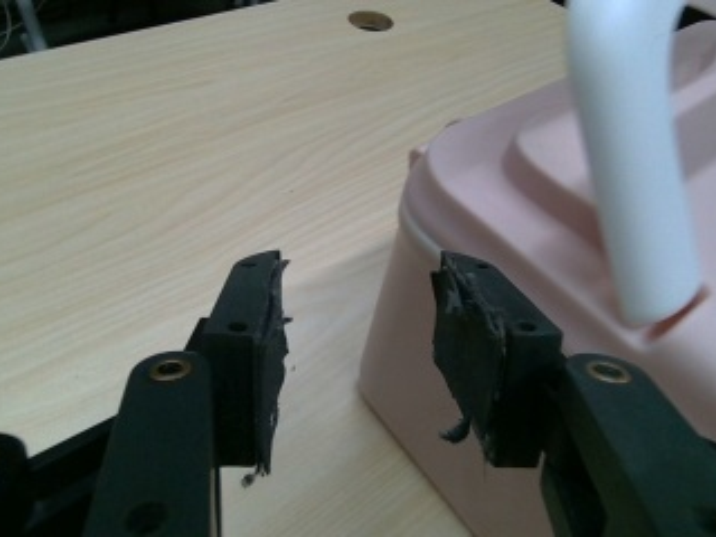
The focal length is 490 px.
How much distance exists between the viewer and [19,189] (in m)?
0.305

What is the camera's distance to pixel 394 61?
477mm

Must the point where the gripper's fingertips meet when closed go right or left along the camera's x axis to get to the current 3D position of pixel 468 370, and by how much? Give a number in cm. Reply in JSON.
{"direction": "right", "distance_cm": 1.9}

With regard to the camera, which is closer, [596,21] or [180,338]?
[596,21]

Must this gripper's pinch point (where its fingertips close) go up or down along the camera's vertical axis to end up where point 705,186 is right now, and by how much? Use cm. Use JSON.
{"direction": "up", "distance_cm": 3.0}

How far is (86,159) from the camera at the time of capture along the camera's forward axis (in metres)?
0.331

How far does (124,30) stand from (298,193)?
160.8 cm

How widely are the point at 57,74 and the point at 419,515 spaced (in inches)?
16.87

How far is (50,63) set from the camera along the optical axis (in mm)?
399

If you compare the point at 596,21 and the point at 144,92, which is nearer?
the point at 596,21

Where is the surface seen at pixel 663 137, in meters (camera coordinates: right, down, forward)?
(0.058, -0.025, 0.097)

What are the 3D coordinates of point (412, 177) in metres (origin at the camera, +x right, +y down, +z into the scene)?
(0.017, -0.028, 0.152)

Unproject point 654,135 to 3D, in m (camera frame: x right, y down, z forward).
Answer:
(0.056, -0.025, 0.096)

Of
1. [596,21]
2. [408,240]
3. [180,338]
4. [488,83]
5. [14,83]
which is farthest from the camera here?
[488,83]

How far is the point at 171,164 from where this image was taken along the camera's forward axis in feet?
1.117

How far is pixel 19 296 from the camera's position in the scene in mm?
256

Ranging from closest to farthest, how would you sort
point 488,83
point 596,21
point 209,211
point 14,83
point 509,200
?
point 596,21
point 509,200
point 209,211
point 14,83
point 488,83

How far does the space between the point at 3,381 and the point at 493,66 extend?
0.485 metres

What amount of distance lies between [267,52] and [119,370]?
33.9 centimetres

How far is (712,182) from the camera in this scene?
0.468 ft

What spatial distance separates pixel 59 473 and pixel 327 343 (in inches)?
8.26

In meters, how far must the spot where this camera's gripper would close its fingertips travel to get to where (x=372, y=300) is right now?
0.178

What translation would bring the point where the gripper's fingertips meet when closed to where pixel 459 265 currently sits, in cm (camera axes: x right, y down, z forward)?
(2.0, -0.8, -1.3)

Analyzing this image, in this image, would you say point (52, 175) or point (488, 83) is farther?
point (488, 83)

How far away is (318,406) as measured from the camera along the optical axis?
245mm

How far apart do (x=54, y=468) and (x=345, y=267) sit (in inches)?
9.76

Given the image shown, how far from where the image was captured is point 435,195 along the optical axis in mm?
141
